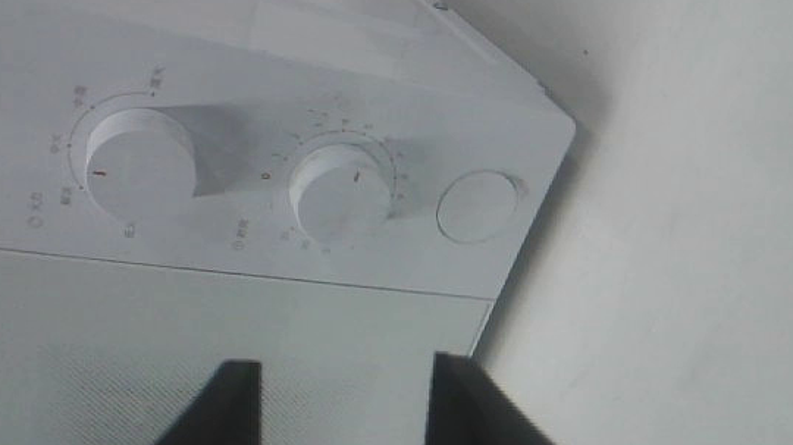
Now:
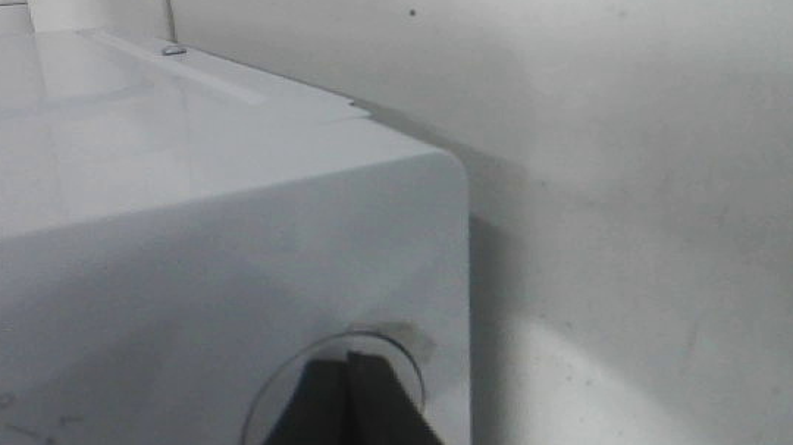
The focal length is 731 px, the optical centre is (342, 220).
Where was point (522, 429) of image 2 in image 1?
[546, 254]
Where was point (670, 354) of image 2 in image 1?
[618, 226]
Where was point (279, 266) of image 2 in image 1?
[488, 134]
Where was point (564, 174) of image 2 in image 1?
[612, 146]
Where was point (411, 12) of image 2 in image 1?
[585, 51]
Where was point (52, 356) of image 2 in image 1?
[407, 131]
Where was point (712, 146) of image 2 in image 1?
[663, 152]
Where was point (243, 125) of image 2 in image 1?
[485, 72]
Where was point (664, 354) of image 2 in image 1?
[616, 226]
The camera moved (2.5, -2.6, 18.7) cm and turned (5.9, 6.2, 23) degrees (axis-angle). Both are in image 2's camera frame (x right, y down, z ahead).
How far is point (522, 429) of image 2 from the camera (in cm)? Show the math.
Same point in image 1: (546, 254)
Lens distortion: small
Corrected for the turn = (546, 254) rotated by (-5.9, -6.2, -23) degrees = (477, 261)
Parallax in y = 261 - 429 = -168 px
Pixels from centre = 261 - 220 = 41 px
Depth = (focal length * move down - pixels from centre * move ahead) / parallax = (731 * (-2.6) - 41 * 18.7) / (-168) = (-1900.6 - 766.7) / (-168) = -2667.3 / (-168) = 15.9 cm
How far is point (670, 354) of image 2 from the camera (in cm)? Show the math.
Same point in image 1: (618, 226)
Lens distortion: small
Corrected for the turn = (618, 226) rotated by (-5.9, -6.2, -23) degrees = (528, 209)
Parallax in y = 209 - 354 = -145 px
Pixels from centre = 209 - 220 = -11 px
Depth = (focal length * move down - pixels from centre * move ahead) / parallax = (731 * (-2.6) - (-11) * 18.7) / (-145) = (-1900.6 - (-205.7)) / (-145) = -1694.9 / (-145) = 11.7 cm
